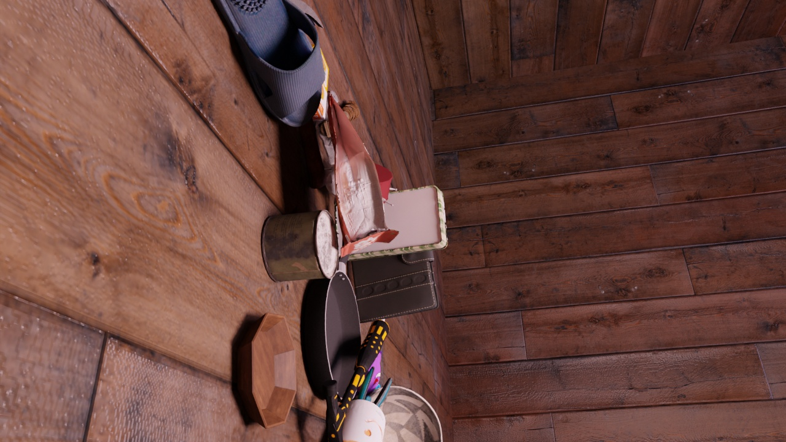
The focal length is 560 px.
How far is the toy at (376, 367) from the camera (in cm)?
103.4
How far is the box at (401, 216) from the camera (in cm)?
103.6
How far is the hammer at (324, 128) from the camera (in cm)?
109.6
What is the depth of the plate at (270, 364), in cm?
64.3
